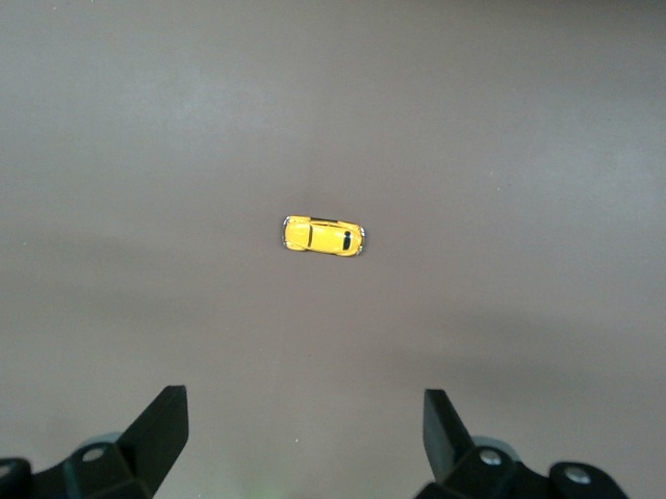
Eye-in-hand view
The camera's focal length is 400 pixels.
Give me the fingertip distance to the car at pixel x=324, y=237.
Distance is 38.1 centimetres.
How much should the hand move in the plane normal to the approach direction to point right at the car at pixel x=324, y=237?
It's 0.1 centimetres to the left and 3.4 centimetres up.
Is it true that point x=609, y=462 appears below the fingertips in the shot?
Yes.
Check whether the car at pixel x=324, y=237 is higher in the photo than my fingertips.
Yes.
